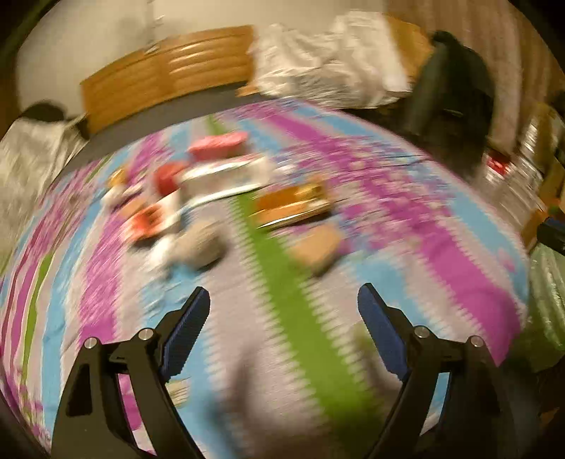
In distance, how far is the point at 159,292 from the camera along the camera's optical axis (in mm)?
204

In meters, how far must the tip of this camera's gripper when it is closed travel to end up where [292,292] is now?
0.076

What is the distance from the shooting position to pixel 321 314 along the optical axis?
0.182m

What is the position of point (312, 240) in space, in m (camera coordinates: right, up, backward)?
(0.026, -0.007, -0.209)

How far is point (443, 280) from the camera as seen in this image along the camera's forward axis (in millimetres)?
189

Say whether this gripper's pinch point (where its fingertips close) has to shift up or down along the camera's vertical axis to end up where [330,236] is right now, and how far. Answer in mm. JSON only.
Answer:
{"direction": "up", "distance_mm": 32}

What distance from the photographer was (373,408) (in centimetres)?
11.5

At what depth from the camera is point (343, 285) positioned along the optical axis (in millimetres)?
202

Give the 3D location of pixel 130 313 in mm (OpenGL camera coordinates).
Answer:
(-172, -89, -183)

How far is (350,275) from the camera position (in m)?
0.210

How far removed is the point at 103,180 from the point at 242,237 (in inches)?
20.18

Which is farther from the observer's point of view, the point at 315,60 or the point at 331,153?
the point at 315,60

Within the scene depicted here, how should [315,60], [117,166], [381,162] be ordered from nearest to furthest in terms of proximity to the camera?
[381,162] < [117,166] < [315,60]

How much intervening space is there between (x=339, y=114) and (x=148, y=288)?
0.679 meters

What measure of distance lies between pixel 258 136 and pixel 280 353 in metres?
0.485

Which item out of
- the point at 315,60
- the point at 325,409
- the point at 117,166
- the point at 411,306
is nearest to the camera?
the point at 325,409

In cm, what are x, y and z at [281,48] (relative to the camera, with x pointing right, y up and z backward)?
(-2.2, 116.1, -99.4)

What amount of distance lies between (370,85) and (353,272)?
51.33 inches

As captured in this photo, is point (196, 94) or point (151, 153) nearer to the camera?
point (151, 153)

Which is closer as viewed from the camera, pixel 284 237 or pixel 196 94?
pixel 284 237

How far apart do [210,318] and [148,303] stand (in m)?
0.080

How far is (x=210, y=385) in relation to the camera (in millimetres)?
137

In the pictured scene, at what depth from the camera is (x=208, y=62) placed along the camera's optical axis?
1179 millimetres

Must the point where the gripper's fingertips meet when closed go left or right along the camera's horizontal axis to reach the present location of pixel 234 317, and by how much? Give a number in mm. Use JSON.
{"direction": "left", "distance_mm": 46}

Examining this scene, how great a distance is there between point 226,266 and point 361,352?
161mm

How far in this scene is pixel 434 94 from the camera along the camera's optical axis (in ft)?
2.453

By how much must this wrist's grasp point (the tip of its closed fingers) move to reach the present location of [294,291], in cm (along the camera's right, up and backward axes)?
(0.9, -2.0, -7.3)
